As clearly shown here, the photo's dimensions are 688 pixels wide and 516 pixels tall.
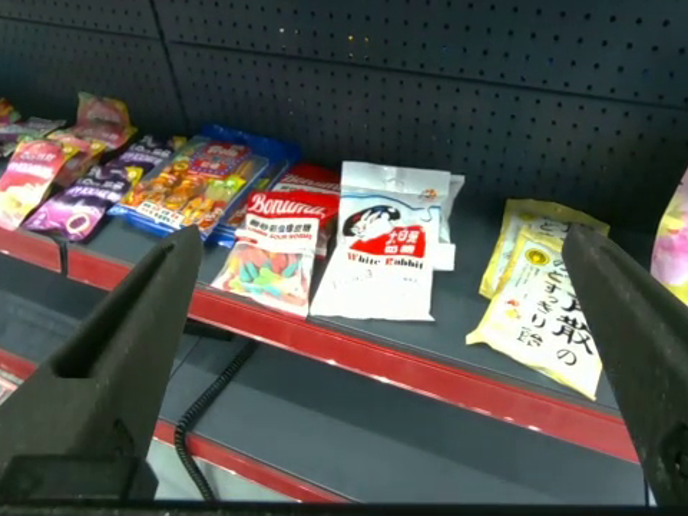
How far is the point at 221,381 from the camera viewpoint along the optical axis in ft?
2.978

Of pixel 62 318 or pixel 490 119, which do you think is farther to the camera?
pixel 62 318

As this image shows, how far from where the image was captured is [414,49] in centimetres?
57.5

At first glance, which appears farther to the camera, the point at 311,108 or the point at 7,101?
the point at 7,101

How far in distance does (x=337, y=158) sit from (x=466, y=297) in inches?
12.37

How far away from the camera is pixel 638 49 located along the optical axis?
0.486 metres

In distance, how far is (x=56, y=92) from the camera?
0.882 m

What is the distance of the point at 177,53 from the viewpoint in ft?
2.343

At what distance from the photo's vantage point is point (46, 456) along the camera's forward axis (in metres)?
0.063

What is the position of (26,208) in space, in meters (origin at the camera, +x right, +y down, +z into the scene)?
(-0.466, -0.072, 0.684)

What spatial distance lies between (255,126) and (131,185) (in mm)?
211

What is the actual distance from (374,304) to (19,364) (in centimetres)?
90.6

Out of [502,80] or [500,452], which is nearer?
[502,80]

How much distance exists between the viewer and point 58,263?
0.655m

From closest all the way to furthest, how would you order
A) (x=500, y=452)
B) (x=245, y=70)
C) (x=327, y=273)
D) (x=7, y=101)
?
1. (x=327, y=273)
2. (x=245, y=70)
3. (x=500, y=452)
4. (x=7, y=101)

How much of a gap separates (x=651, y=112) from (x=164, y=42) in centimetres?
66.6

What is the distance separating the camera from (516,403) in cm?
47.0

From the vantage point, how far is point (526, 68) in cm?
54.1

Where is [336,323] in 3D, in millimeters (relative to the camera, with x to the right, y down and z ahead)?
(-9, 74, 524)

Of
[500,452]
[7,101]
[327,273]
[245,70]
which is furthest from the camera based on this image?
[7,101]

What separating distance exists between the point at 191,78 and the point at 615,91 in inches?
23.31

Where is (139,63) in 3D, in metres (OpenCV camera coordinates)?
(-0.330, -0.314, 0.755)

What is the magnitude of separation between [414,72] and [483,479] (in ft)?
2.172
